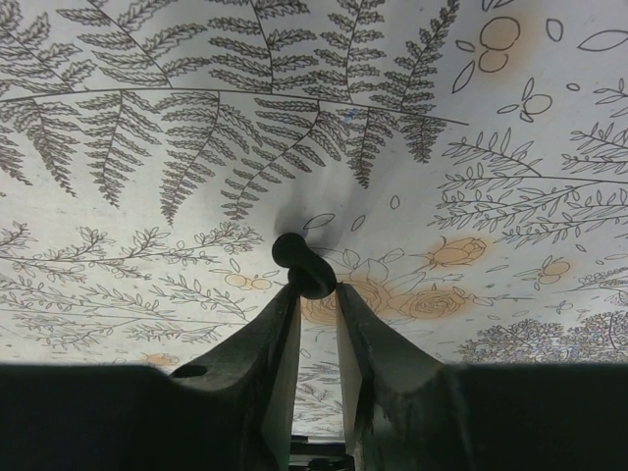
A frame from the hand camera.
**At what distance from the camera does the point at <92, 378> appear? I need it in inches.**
I'd estimate 1.3 in.

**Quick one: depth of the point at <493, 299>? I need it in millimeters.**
About 187 mm from the camera.

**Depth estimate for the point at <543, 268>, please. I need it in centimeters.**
I'd estimate 16.8 cm.

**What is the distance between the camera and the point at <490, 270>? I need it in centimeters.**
16.8 cm.

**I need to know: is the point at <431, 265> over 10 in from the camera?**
no

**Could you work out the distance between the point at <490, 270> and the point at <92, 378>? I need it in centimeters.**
About 16.1 cm apart.

